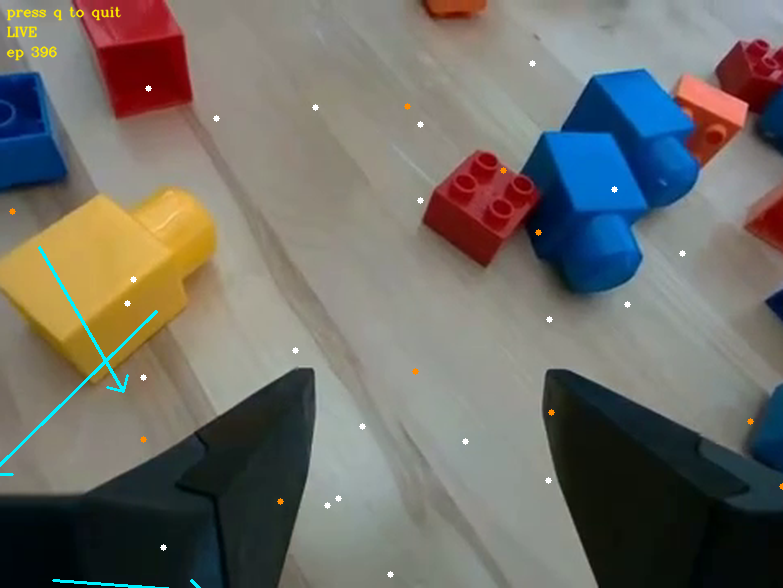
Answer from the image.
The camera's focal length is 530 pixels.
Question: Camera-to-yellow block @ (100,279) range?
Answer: 140 mm.

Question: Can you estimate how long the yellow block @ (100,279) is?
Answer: 59 mm.

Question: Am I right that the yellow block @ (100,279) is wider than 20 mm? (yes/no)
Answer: Yes.

